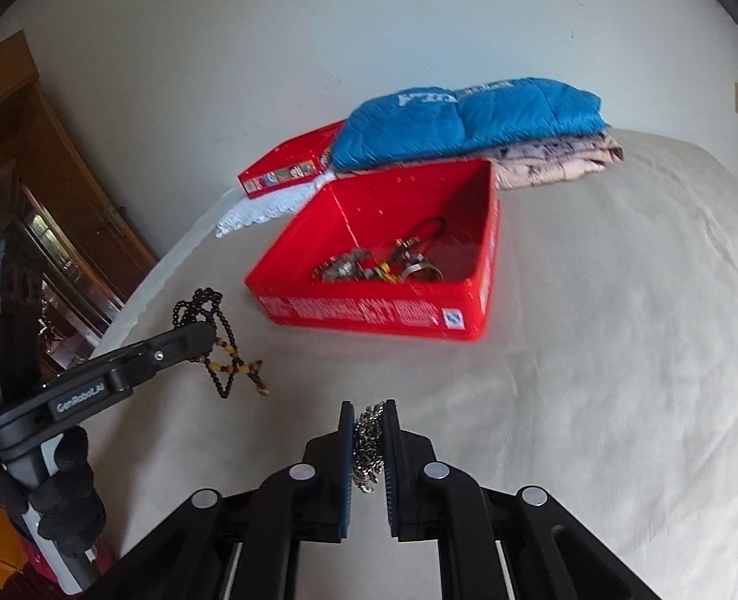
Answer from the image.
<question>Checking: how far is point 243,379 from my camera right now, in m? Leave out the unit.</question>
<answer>0.323</answer>
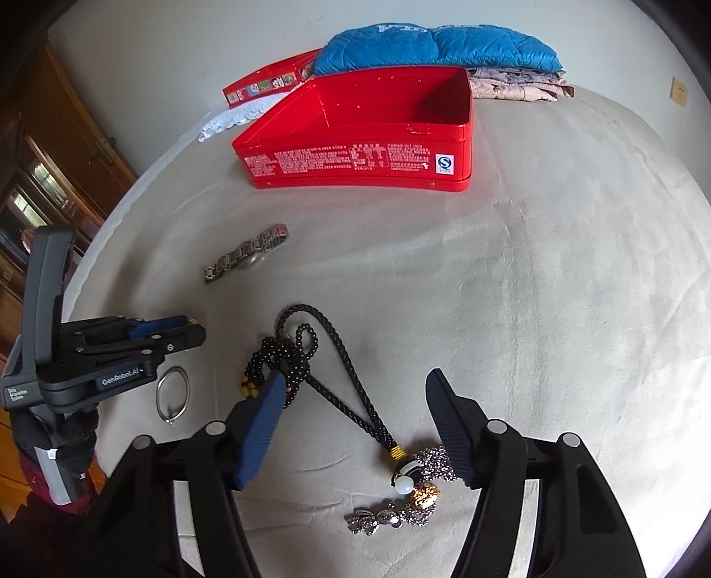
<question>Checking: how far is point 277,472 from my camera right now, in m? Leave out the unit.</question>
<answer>0.141</answer>
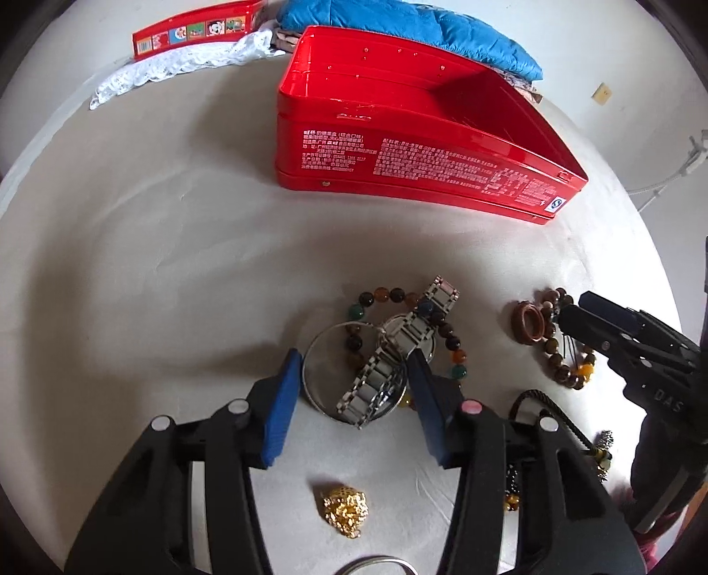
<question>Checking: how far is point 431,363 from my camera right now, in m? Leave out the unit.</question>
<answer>0.136</answer>
